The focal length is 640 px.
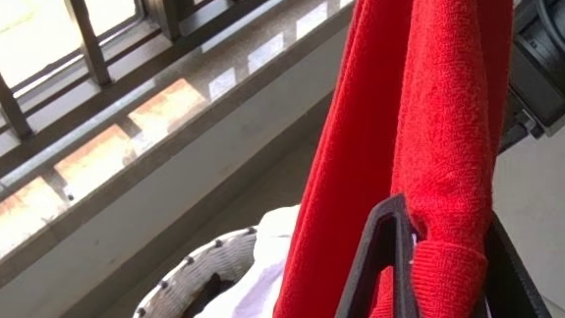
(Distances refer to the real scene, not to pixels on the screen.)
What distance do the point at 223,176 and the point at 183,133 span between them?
0.581ft

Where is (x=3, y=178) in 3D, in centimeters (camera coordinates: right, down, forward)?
(-36.2, 3.0, 90.0)

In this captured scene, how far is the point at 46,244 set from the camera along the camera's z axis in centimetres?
90.0

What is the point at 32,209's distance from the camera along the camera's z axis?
35.49 inches

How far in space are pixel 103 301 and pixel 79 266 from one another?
0.130 metres

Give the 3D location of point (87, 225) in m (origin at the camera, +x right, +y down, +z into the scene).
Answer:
(-0.271, 0.097, 0.943)

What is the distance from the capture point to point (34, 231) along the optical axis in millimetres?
879

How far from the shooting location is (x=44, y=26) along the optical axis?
0.926m

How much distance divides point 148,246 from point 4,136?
295 mm

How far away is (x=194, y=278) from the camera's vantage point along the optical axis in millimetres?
773

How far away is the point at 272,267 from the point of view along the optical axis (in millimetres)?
742

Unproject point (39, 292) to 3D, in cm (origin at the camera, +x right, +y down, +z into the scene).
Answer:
(-34.1, 19.4, 94.3)

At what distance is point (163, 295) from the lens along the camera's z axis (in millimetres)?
748

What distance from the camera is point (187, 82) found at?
105.0 centimetres

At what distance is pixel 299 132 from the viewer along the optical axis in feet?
4.292
